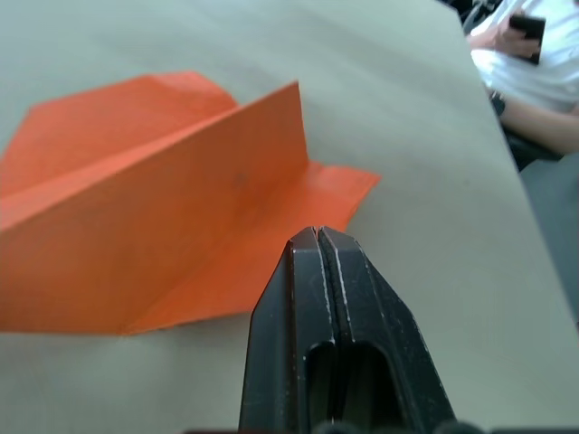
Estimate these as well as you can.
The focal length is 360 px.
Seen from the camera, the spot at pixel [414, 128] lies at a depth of 10 inches.
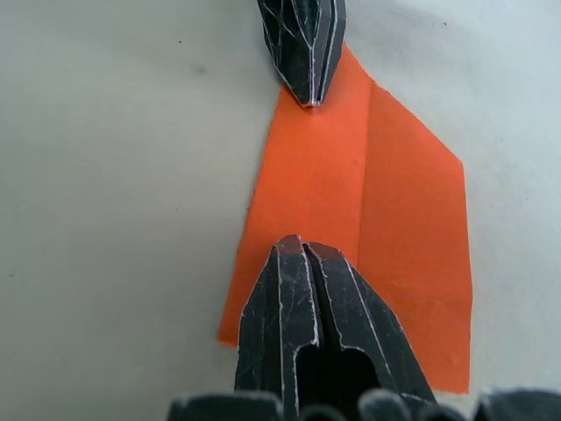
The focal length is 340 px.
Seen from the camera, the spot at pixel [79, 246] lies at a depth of 4 inches.
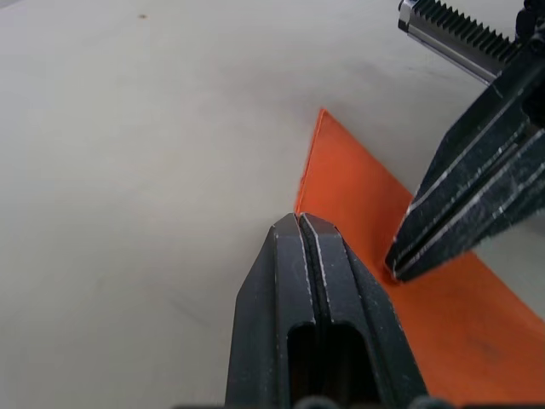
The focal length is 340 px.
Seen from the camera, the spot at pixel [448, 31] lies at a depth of 5 inches.
